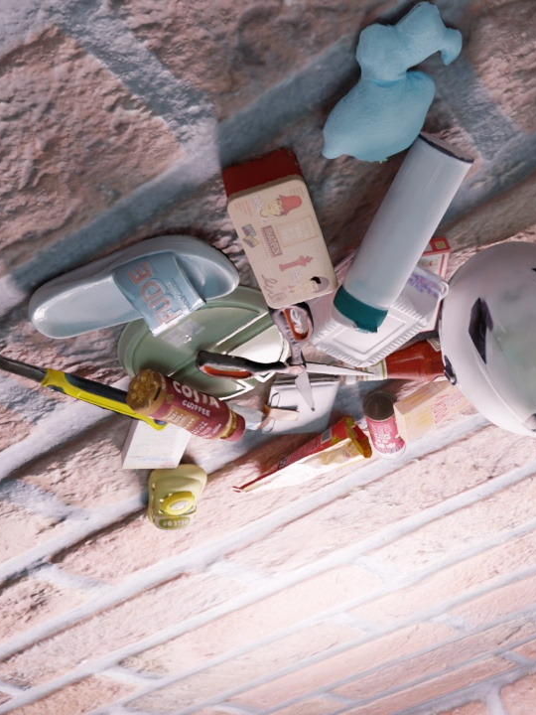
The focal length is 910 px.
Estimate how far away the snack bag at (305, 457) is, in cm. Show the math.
Edge pixels: (233, 487), (368, 437)
Physical span parallel to the image plane ≈ 22.3 cm
Span in pixels = √((368 - 233)² + (487 - 437)²) = 144 px
Depth = focal length × physical span / span in pixels = 910 × 22.3 / 144 = 140.9 cm
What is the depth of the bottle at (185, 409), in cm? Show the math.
Edge pixels: (128, 384), (243, 434)
Physical span parallel to the image plane ≈ 16.4 cm
Span in pixels = √((243 - 128)² + (434 - 384)²) = 125 px
Depth = focal length × physical span / span in pixels = 910 × 16.4 / 125 = 119.4 cm
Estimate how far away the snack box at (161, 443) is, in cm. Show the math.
Edge pixels: (123, 445), (187, 445)
Physical span parallel to the image plane ≈ 9.2 cm
Span in pixels = 187 - 123 = 64 px
Depth = focal length × physical span / span in pixels = 910 × 9.2 / 64 = 130.8 cm
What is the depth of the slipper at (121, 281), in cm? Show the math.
Edge pixels: (38, 331), (224, 254)
Physical span parallel to the image plane ≈ 22.8 cm
Span in pixels = √((224 - 38)² + (331 - 254)²) = 201 px
Depth = focal length × physical span / span in pixels = 910 × 22.8 / 201 = 103.2 cm
